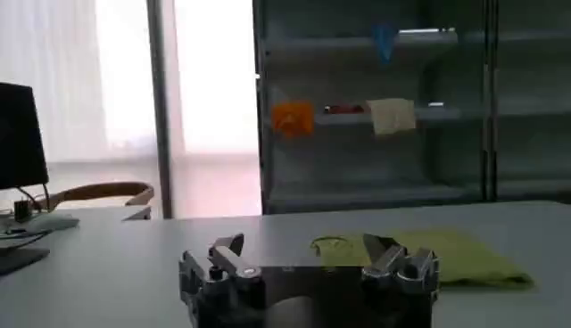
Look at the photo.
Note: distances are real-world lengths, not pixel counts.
The straight-line distance between pixel [167, 113] and pixel [158, 203] is 59 cm.
The picture puts pixel [158, 203] at a depth of 192 cm.
The picture puts pixel [28, 160] at a depth of 93 cm.
Pixel [238, 34] has a depth from the camera of 182 cm.
